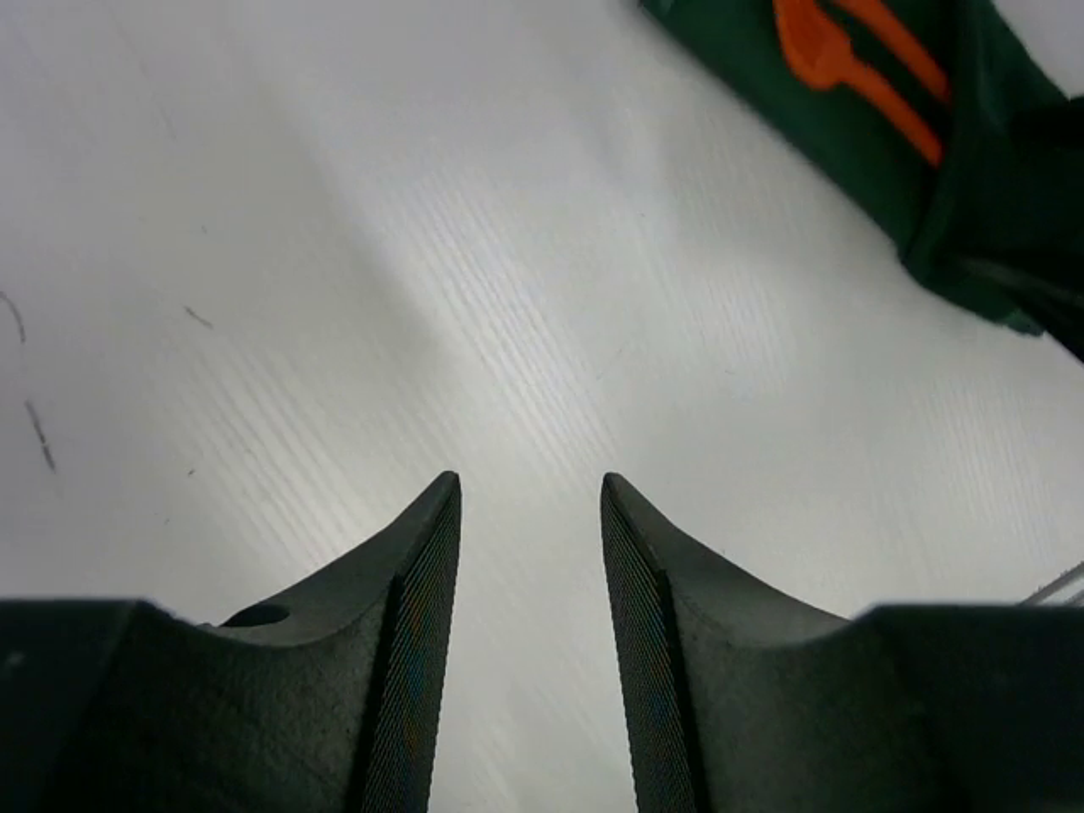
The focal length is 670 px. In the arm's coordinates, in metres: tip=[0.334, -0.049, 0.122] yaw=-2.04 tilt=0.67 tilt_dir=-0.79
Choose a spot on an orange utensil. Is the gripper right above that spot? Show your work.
Orange utensil: at (818, 51)
Spot straight below the gripper: (460, 389)
Gap right in the picture ≈ 0.129 m
Gap up in the picture ≈ 0.123 m
Picture right, in the arm's axes = (cos(yaw), sin(yaw)) = (cos(-2.04), sin(-2.04)) = (-0.452, -0.892)
Picture up, in the arm's axes = (-sin(yaw), cos(yaw)) = (0.892, -0.452)
Move = gap right × picture right + gap up × picture up = 0.129 × (-0.452, -0.892) + 0.123 × (0.892, -0.452) = (0.051, -0.171) m
Goal = tip + move = (0.334, -0.049) + (0.051, -0.171) = (0.385, -0.220) m
Length of the move = √(0.051² + (-0.171)²) = 0.178 m
Lined up (within 0.02 m)? 0.178 ≥ 0.02, so no
